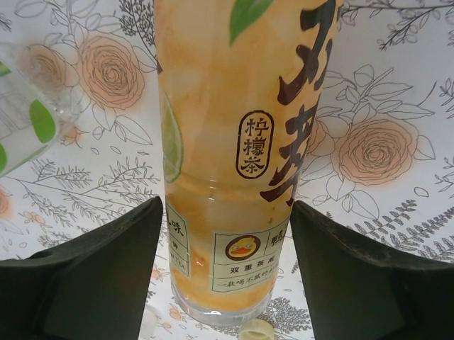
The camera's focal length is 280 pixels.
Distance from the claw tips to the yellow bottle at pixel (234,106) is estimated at 7.6 cm.
